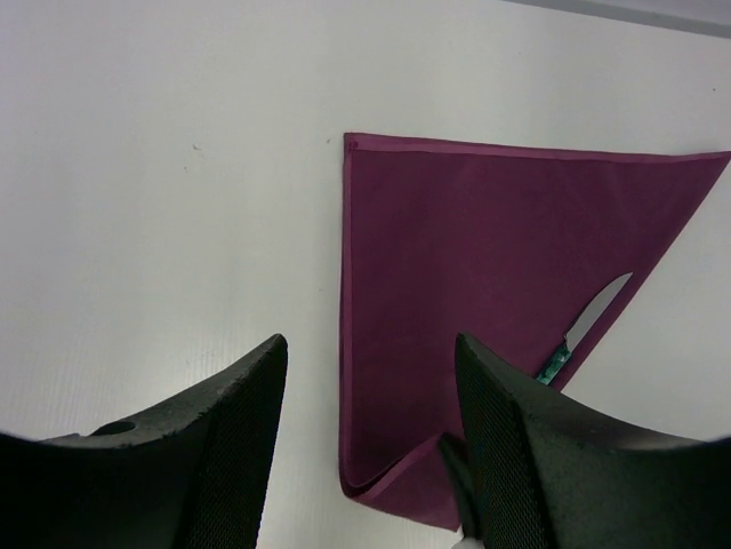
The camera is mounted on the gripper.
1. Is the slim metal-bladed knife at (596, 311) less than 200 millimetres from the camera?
No.
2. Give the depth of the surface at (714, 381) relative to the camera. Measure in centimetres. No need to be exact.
49 centimetres.
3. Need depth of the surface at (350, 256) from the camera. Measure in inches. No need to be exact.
17 inches.
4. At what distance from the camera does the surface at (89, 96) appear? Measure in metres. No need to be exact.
0.43 metres.
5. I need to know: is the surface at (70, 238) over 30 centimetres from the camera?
Yes.
